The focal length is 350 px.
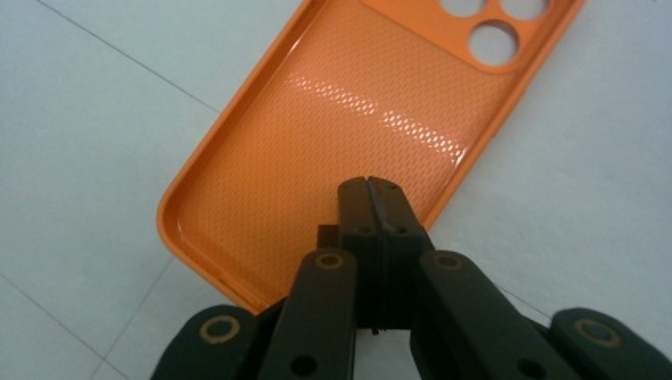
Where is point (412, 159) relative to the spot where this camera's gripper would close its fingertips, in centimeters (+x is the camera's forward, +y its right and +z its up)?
(0.3, 1.7, 1.7)

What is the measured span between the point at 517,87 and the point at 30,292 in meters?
0.185

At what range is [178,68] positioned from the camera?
13.0 cm

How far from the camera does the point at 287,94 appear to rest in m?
0.123

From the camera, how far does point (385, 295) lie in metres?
0.077

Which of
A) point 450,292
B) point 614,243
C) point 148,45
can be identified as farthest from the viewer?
point 148,45

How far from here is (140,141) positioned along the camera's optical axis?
0.420 feet

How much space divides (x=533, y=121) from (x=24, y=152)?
18.7 cm

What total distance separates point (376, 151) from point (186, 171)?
6.6 cm

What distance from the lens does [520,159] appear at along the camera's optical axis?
4.44 inches

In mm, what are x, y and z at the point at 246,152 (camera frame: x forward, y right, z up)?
(122, -31, 13)

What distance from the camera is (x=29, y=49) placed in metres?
0.139

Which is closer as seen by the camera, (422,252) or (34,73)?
(422,252)

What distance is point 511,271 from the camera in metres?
0.108

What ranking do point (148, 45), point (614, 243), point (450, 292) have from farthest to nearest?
point (148, 45), point (614, 243), point (450, 292)

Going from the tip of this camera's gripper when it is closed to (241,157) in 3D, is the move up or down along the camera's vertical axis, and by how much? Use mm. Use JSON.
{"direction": "up", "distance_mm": 18}

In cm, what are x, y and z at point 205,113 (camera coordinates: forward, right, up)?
(12.7, -4.8, 2.8)

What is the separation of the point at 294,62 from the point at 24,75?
0.362 feet

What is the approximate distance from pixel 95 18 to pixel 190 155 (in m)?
0.075

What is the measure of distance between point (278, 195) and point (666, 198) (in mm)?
123

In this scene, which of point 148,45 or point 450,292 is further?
point 148,45

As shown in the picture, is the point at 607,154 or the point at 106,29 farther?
the point at 106,29

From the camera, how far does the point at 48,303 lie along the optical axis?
123 millimetres

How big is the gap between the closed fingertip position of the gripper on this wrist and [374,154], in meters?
0.019

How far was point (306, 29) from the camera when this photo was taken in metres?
0.126

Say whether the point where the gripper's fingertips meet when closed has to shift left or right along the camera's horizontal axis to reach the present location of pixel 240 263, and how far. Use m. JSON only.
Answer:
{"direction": "left", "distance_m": 0.041}

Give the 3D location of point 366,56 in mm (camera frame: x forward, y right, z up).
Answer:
(122, 11, 47)
